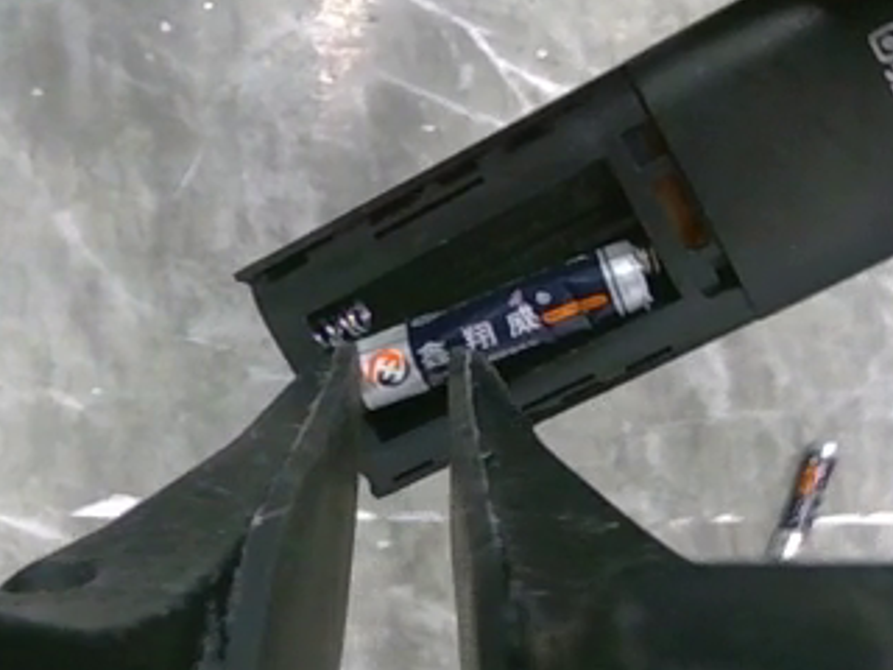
Is the gripper currently to the right of the batteries at (512, 328), so that it must move left?
nope
Given the gripper's current pointing direction, how far ahead of the fingertips is the remote control at (841, 124)? Tell me briefly.
About 1.5 centimeters, forward only.
What direction, left or right, puts the gripper in line with the remote control at (841, 124)? Answer in a sentence.
Pretty sure it's right.
